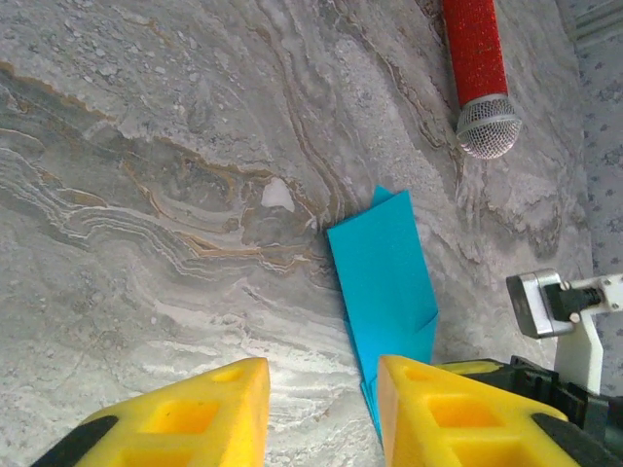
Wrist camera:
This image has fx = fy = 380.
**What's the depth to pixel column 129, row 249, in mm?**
Roughly 159 mm.

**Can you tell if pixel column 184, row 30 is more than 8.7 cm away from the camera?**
Yes.

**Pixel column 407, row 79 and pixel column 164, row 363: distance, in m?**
Roughly 0.264 m.

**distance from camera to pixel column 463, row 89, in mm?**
Roughly 324 mm.

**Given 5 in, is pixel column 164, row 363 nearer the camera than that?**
No.

